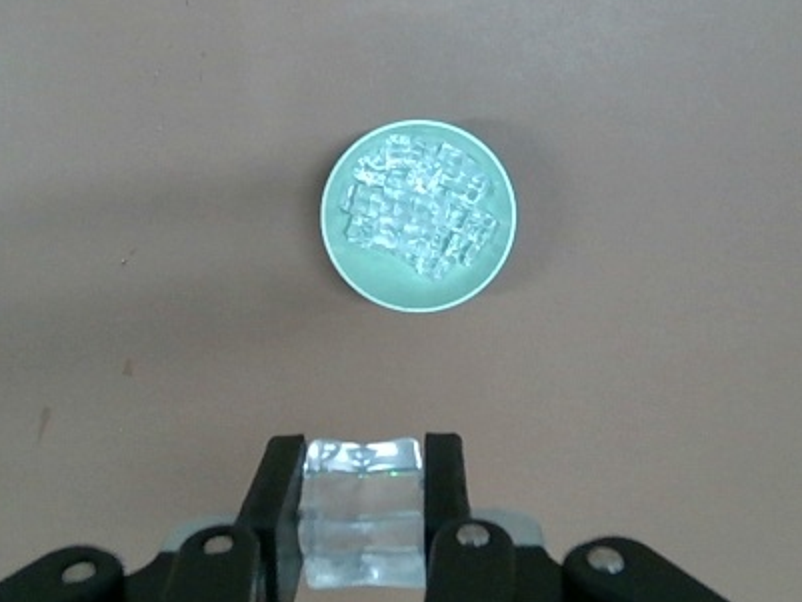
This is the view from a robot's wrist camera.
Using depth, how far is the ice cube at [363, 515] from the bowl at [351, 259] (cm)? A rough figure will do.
42 cm

